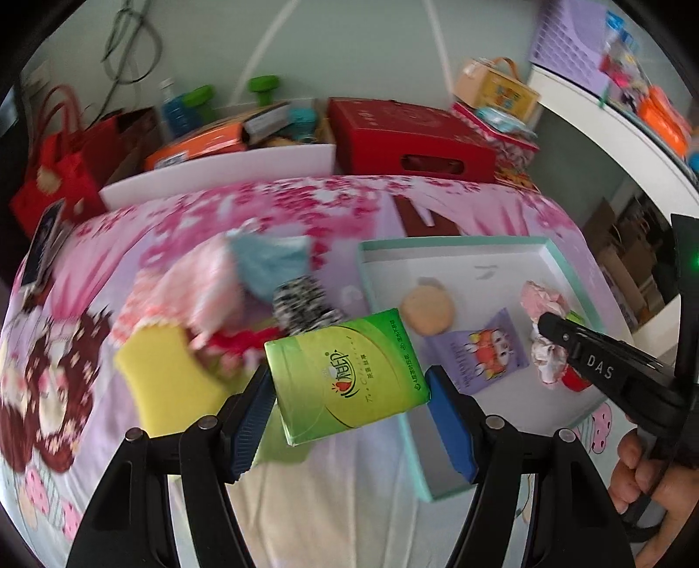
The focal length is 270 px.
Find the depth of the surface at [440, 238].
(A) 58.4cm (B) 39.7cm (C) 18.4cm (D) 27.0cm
D
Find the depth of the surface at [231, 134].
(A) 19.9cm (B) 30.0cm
B
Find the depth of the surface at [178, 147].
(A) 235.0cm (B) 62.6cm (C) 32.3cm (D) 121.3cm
C
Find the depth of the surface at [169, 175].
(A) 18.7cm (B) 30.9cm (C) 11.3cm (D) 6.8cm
B
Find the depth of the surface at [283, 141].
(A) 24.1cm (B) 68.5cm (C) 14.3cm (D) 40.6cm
D
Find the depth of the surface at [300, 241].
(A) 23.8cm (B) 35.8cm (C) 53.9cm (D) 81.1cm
A
